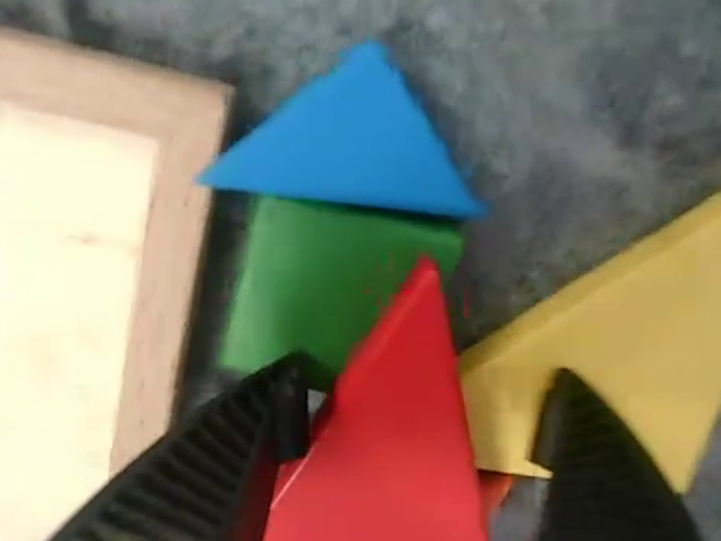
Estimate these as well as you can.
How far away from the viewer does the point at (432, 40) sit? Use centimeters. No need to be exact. 10
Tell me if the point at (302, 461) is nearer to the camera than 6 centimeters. no
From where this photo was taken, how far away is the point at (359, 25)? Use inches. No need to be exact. 4
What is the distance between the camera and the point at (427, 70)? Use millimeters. 106
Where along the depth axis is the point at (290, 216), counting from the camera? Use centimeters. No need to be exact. 11
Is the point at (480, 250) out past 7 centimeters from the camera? yes
